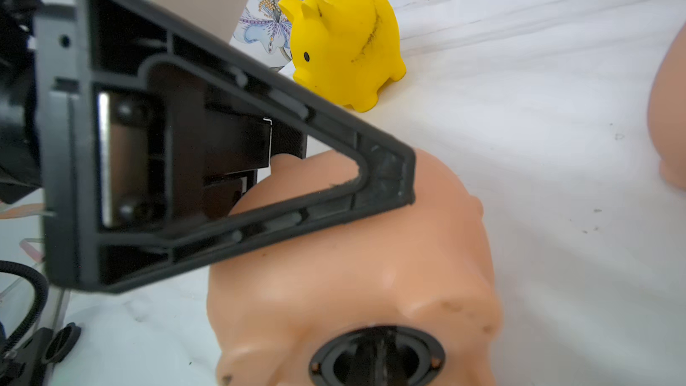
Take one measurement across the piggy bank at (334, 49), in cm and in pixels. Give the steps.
Actual size ~ 10.4 cm
Edges: (292, 58), (399, 37)
Size in pixels = sqrt((399 - 292)**2 + (58 - 37)**2) = 109 px
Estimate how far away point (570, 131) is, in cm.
18.1
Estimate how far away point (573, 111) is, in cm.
18.8
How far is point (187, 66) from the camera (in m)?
0.064
